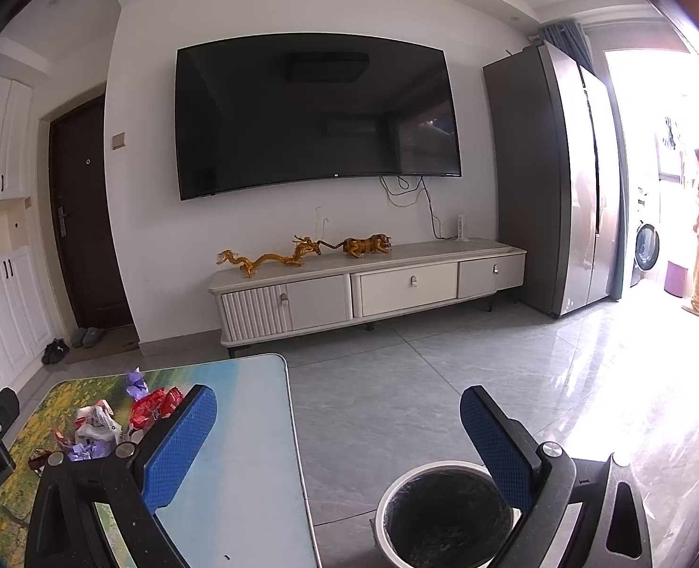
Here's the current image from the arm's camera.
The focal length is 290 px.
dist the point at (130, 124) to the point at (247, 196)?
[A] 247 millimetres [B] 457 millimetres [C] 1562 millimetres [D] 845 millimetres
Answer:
D
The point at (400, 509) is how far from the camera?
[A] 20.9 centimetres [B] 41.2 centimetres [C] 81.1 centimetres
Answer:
B
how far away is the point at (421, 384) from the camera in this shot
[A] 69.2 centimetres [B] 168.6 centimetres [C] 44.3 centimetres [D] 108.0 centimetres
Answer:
D
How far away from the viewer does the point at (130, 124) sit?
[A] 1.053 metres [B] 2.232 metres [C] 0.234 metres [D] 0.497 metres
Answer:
A
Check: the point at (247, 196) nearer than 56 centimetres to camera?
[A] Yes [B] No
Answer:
B
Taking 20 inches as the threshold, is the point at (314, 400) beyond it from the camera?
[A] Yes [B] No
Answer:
A
